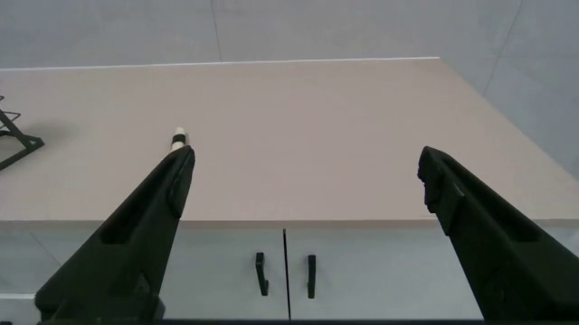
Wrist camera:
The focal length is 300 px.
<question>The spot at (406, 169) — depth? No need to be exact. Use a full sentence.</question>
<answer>The camera sees the spot at (406, 169) at a depth of 44 centimetres.</answer>
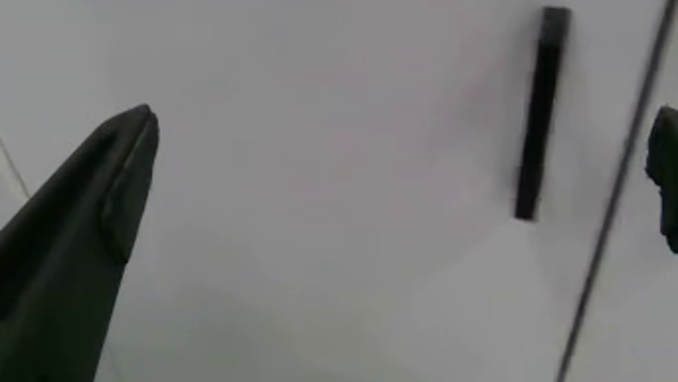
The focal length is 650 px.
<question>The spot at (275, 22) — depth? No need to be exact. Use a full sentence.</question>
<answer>The camera sees the spot at (275, 22) at a depth of 30 centimetres.</answer>
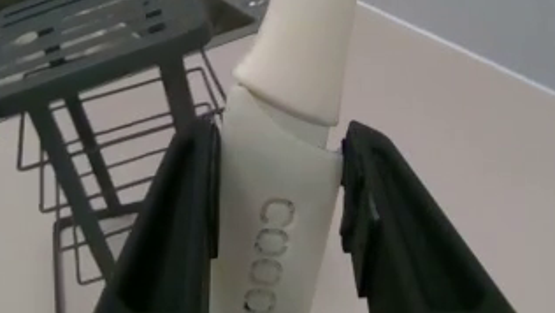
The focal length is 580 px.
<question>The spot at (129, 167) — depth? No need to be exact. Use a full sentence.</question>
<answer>The camera sees the spot at (129, 167) at a depth of 47 centimetres.</answer>
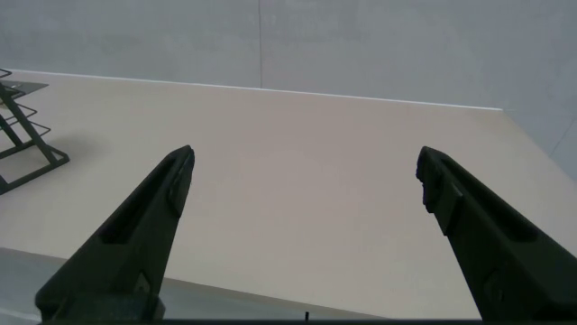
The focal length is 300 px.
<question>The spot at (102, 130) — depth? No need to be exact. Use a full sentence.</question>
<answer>The camera sees the spot at (102, 130) at a depth of 55 centimetres.</answer>
